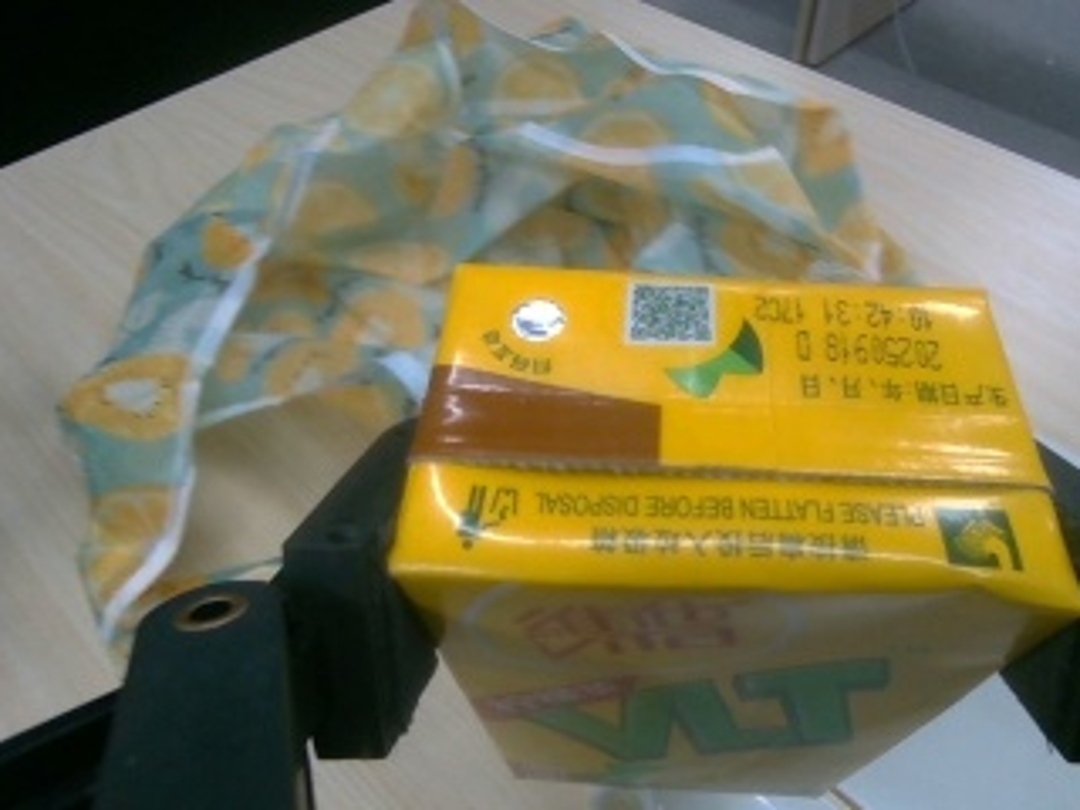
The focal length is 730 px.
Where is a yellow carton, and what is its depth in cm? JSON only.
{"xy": [730, 558], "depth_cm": 6.4}
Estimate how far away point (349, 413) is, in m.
0.309
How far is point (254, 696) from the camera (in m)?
0.055
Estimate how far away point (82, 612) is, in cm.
25.8
